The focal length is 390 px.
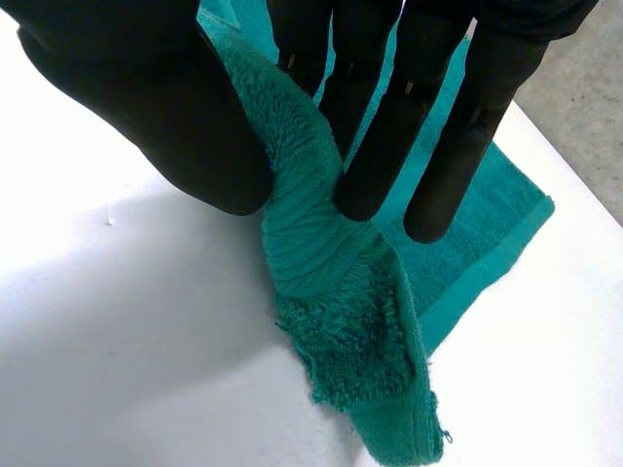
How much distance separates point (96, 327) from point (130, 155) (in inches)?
2.81

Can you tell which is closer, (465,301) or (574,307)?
(465,301)

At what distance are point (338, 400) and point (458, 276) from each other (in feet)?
0.435

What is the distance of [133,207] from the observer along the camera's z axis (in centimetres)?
14.6

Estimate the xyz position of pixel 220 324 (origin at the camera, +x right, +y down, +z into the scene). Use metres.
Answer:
(-0.032, 0.034, 0.140)

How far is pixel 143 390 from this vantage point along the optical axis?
119 mm

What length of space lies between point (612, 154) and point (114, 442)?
0.649 m

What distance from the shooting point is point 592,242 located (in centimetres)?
41.2

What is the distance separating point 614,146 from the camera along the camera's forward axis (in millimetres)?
518

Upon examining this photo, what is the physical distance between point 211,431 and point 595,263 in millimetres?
411

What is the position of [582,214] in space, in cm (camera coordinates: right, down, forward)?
(32.8, -1.9, 45.3)

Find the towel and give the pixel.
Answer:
(331, 332)

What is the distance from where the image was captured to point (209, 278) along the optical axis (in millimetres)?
147

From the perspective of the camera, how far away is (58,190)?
0.137 meters

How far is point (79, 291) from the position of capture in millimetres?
125

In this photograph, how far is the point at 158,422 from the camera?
0.383ft

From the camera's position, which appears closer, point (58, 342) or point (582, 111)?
point (58, 342)

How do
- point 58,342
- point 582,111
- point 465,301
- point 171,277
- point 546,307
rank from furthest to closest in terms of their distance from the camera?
point 582,111 > point 546,307 > point 465,301 > point 171,277 > point 58,342
